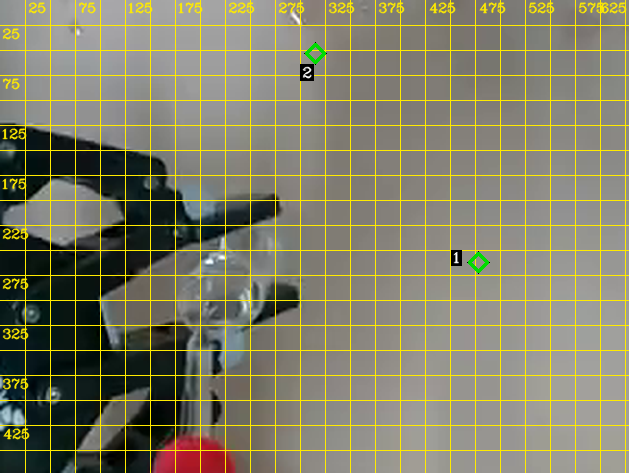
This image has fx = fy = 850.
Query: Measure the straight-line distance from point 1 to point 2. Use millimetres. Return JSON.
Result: {"value_mm": 129}
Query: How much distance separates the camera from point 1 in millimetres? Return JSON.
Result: {"value_mm": 423}
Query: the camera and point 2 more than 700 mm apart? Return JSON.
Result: {"value": false}
